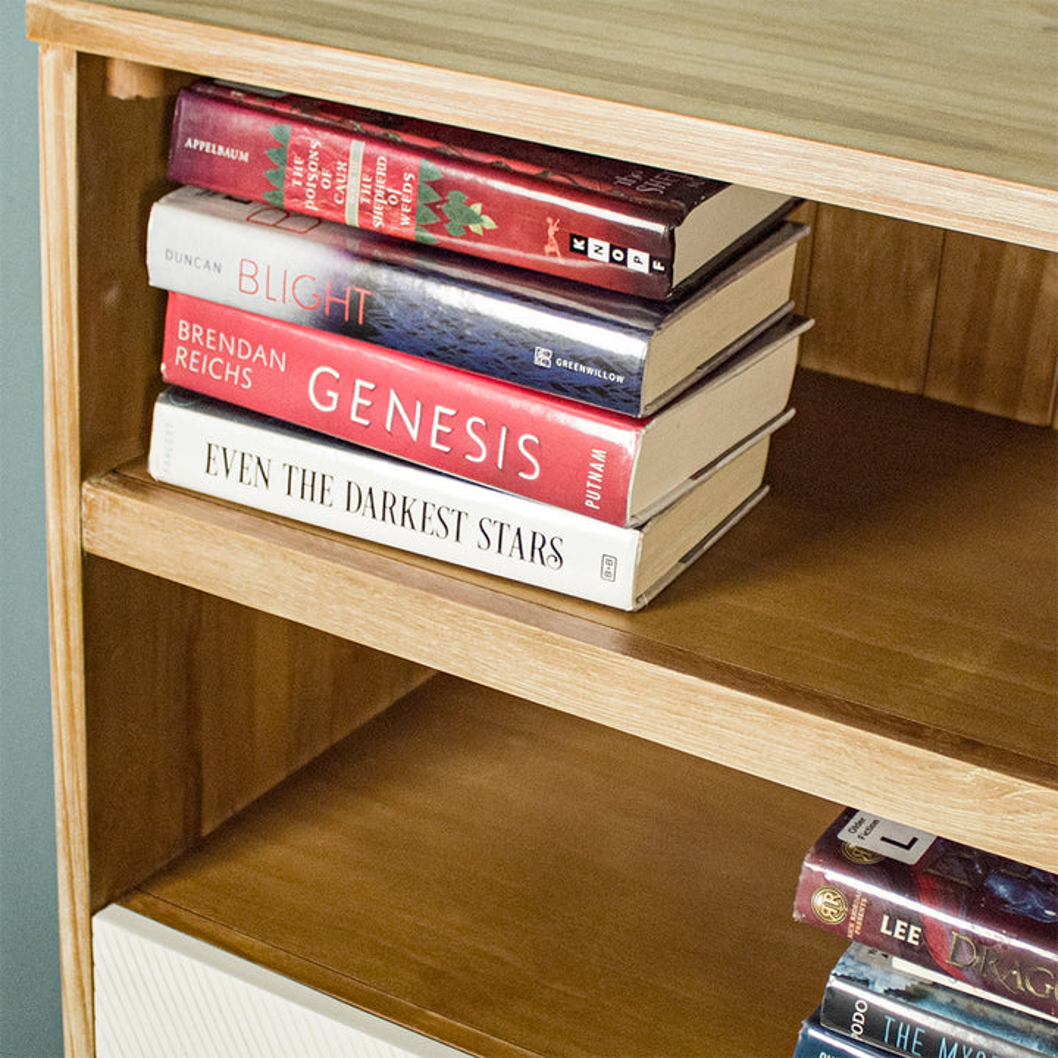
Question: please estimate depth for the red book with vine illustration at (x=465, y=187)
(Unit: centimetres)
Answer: 92 cm

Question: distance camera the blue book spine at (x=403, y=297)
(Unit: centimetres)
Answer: 94 cm

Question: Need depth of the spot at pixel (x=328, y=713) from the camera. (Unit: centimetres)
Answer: 124 cm

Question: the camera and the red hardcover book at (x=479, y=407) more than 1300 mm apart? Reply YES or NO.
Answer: NO

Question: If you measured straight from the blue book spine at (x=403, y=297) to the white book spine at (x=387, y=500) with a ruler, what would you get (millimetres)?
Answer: 87 mm

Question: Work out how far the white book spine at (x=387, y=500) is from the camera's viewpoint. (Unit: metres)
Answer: 0.97 m

